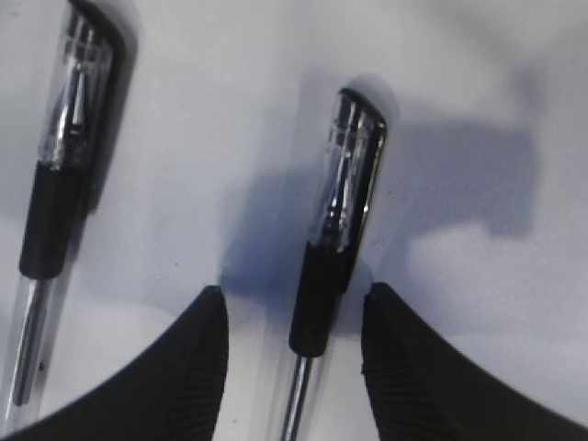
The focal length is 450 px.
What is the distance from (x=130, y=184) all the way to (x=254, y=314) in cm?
4.9

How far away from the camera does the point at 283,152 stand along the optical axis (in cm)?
11.2

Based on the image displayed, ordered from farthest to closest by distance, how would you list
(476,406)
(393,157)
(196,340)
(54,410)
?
1. (54,410)
2. (393,157)
3. (196,340)
4. (476,406)

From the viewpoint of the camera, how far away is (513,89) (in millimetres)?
105

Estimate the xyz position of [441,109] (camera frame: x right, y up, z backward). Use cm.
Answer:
(3.4, 2.2, -10.7)

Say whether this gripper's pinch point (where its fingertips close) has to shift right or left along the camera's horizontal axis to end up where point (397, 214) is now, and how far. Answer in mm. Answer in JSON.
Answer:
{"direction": "right", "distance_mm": 27}

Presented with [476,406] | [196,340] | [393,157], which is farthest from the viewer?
[393,157]

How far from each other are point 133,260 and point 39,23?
62 mm

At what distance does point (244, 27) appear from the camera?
0.341ft

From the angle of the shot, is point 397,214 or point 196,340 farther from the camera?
point 397,214

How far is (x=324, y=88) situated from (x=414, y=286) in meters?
0.06

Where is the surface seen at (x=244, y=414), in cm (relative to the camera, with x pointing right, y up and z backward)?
(-1.6, -6.4, -13.8)

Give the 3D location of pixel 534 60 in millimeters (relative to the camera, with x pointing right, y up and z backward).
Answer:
(54, 32, -103)

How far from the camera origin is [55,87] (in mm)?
104

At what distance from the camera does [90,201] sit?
4.69 inches

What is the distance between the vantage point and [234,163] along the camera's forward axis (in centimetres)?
11.4

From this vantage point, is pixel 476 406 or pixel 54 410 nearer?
pixel 476 406

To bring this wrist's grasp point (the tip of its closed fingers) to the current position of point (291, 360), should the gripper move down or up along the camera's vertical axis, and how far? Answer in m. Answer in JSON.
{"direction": "down", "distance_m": 0.020}

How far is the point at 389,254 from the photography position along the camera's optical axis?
11.9cm

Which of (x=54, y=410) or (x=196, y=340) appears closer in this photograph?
(x=196, y=340)

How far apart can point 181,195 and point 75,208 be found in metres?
0.03

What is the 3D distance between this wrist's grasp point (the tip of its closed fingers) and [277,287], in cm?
0.5

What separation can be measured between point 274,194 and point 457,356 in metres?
0.06

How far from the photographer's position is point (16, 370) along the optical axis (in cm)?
13.1

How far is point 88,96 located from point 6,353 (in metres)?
0.08

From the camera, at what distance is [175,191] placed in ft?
0.38

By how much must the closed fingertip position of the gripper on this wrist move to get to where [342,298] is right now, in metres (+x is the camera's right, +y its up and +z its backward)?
(0.014, -0.001, -0.002)
